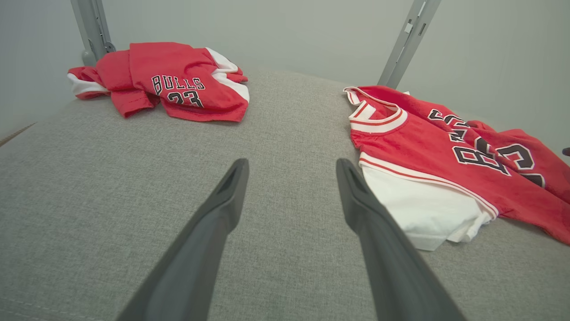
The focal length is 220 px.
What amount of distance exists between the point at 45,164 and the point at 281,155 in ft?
0.756

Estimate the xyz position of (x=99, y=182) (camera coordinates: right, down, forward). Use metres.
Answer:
(-0.168, 0.020, 0.193)

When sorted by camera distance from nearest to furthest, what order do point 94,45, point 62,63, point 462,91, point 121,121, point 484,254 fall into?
point 484,254 < point 121,121 < point 62,63 < point 94,45 < point 462,91

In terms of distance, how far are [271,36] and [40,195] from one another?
0.701 meters

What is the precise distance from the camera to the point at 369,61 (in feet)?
2.388

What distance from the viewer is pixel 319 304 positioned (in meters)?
0.166

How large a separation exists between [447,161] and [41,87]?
0.886m

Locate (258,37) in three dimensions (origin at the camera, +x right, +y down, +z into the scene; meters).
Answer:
(-0.088, -0.406, 0.705)

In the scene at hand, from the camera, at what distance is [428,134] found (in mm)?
305

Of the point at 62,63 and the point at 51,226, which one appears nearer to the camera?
the point at 51,226

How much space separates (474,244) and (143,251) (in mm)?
301

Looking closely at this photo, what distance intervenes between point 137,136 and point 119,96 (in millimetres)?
70

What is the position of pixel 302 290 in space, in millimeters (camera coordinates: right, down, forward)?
(14, 99, 169)

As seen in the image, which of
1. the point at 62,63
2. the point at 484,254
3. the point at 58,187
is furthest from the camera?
the point at 62,63

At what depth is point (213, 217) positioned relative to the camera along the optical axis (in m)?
0.072

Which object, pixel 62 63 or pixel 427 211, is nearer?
pixel 427 211

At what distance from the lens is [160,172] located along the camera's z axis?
0.210 meters

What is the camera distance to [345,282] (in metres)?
0.177

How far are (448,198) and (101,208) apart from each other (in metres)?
0.327

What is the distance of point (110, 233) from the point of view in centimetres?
16.8

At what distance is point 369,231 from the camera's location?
0.071 meters

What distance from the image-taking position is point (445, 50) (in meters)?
0.683

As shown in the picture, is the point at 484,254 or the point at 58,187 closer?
the point at 58,187
